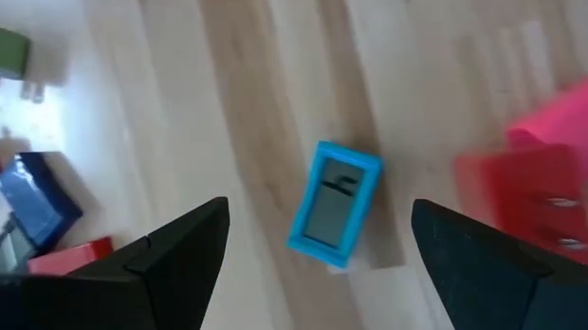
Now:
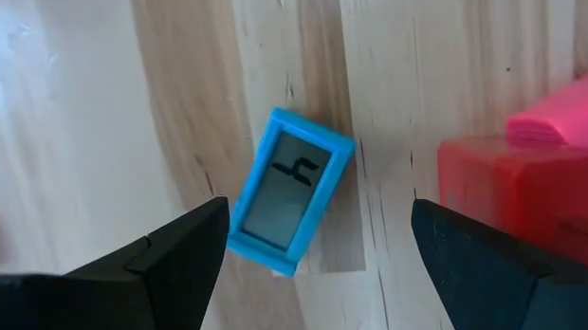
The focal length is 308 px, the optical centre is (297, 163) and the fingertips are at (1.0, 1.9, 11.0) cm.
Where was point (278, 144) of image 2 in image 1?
[325, 167]
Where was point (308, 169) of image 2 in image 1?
[349, 183]
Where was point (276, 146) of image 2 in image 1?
[323, 169]
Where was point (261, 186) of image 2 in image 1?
[315, 200]
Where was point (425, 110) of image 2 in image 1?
[438, 129]
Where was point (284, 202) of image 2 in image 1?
[333, 210]
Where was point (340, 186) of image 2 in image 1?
[375, 196]
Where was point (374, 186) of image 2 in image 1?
[403, 194]
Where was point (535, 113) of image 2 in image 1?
[521, 122]
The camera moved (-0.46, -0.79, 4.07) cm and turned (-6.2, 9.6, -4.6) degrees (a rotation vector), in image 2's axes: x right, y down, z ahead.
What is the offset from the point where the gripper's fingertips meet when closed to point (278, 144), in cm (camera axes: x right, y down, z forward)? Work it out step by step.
In image 1: (325, 167)
Lens distortion: small
Corrected for the turn = (325, 167) rotated by (6.2, -9.6, 4.6) degrees = (274, 134)
Disparity in y = 134 - 144 = -10 px
Pixels from centre = 134 - 163 = -29 px
Depth = (focal length · move down - pixels from centre · move ahead) / disparity = (308 · (-0.79) - (-29) · 4.07) / (-10) = (-243.32 - (-118.03)) / (-10) = -125.29 / (-10) = 12.5 cm
Right of the camera = (x - centre x) · depth / focal length = (278 - 297) · 12.5 / 308 = -0.8 cm
Down from the camera = (y - centre y) · depth / focal length = (144 - 163) · 12.5 / 308 = -0.8 cm
From the fingertips = (right, down, depth) - fingertips = (-0.8, -0.8, 12.5) - (1.0, 1.9, 11.0) = (-1.8, -2.7, 1.5) cm
If I closed now, would that point be between the fingertips? no
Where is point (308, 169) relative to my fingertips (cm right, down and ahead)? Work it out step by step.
In image 1: (349, 183)
Lens distortion: small
Corrected for the turn = (349, 183) rotated by (6.2, -9.6, 4.6) degrees = (296, 152)
Disparity in y = 152 - 169 = -17 px
Pixels from centre = 152 - 163 = -11 px
Depth = (focal length · move down - pixels from centre · move ahead) / disparity = (308 · (-0.79) - (-11) · 4.07) / (-17) = (-243.32 - (-44.77)) / (-17) = -198.55 / (-17) = 11.7 cm
Right of the camera = (x - centre x) · depth / focal length = (308 - 297) · 11.7 / 308 = 0.4 cm
Down from the camera = (y - centre y) · depth / focal length = (169 - 163) · 11.7 / 308 = 0.2 cm
From the fingertips = (right, down, depth) - fingertips = (0.4, 0.2, 11.7) - (1.0, 1.9, 11.0) = (-0.6, -1.7, 0.7) cm
If I closed now, would that point be between the fingertips? maybe
